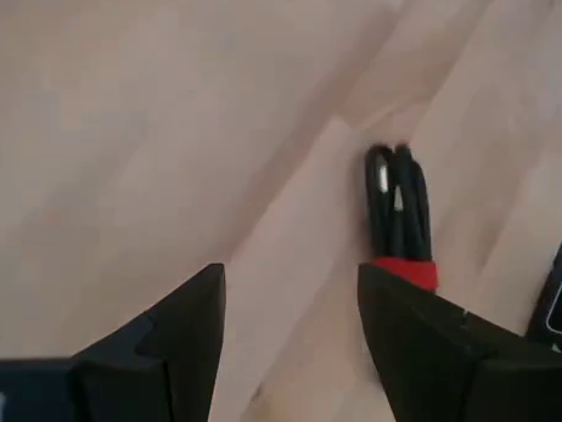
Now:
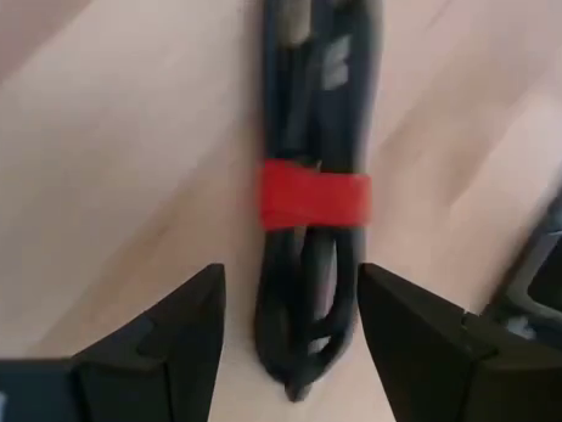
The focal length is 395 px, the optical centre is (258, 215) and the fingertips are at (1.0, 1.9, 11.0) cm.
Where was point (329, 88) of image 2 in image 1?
[398, 210]
